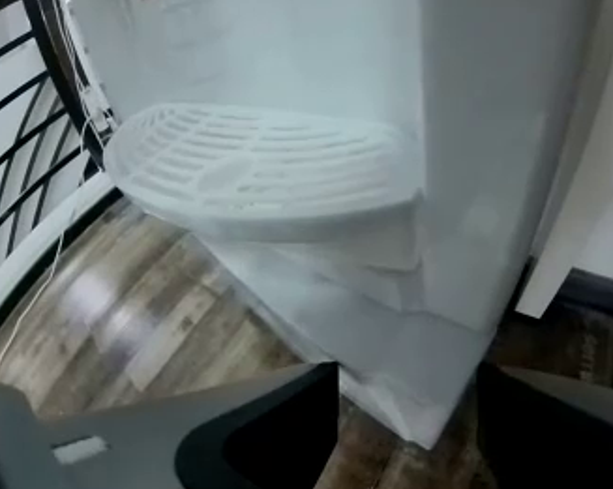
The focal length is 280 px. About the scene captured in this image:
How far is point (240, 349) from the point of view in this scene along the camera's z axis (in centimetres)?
56.7

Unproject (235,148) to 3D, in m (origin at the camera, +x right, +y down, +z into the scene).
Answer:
(-0.028, -0.035, 0.107)

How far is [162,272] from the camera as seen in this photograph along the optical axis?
800mm

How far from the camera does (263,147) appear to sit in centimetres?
10.1

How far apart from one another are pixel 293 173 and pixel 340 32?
4.4cm

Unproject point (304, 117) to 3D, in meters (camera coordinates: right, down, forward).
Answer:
(-0.003, -0.048, 0.104)

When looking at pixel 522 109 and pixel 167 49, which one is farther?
pixel 167 49

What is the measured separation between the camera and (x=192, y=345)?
2.004ft

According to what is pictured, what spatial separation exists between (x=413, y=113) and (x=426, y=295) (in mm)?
59

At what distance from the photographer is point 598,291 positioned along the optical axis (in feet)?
1.038

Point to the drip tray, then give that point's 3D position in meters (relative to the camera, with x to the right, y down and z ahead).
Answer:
(255,152), at (-0.019, -0.031, 0.100)

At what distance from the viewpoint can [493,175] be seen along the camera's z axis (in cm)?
4.2

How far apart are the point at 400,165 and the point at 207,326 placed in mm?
642

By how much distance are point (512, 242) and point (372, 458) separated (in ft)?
1.463

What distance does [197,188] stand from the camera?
0.095 m

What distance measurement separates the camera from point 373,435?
0.387m

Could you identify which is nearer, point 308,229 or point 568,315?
point 308,229

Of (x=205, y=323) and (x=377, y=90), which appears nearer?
(x=377, y=90)
